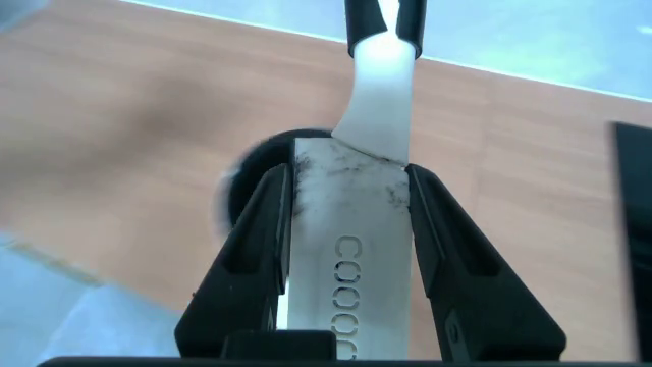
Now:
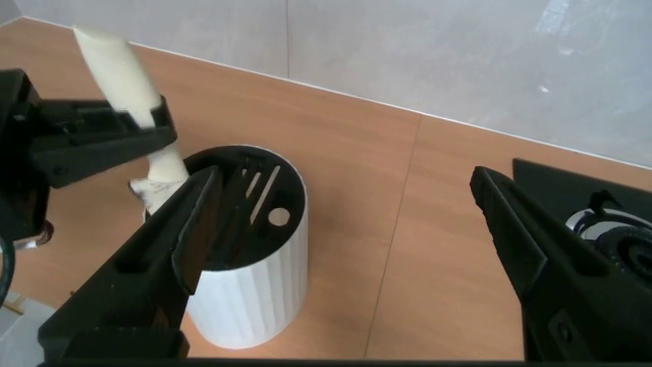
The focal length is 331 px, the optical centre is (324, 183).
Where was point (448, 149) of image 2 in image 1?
[529, 114]
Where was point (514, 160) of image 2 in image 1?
[616, 124]
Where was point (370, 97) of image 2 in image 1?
[433, 58]
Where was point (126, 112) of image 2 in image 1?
moved
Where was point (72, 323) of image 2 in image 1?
on the gripper
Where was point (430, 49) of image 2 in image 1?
out of view
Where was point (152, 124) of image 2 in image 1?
moved
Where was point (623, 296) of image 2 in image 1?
on the gripper
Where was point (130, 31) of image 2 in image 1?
out of view
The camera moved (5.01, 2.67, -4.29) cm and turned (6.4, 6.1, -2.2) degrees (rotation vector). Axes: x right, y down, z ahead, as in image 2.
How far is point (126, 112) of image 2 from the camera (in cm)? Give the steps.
Same point in image 1: it moved, so can't triangulate
Depth by eye ≈ 22.0 cm
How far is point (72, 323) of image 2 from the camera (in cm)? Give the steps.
Same point in image 1: it moves with the camera, so can't triangulate
Depth by eye ≈ 6.4 cm
